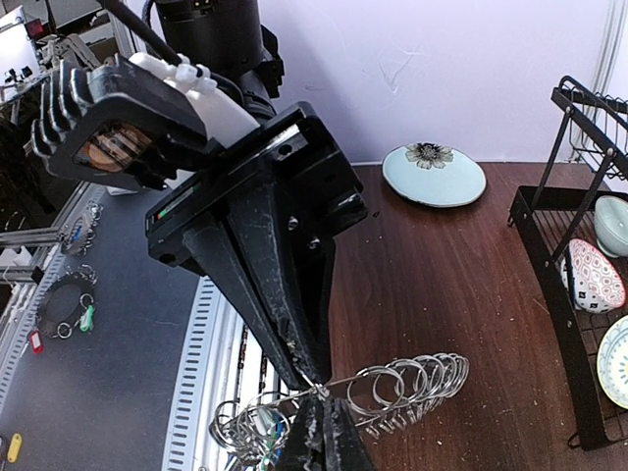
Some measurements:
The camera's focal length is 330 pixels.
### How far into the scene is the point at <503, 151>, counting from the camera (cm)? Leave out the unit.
69.4

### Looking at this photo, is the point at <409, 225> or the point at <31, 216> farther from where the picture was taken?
point at <31, 216>

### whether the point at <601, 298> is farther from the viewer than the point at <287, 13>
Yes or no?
no

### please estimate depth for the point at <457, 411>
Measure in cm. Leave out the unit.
31.8

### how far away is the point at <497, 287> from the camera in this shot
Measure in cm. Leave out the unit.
42.7

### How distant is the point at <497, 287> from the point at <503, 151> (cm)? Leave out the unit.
42.3

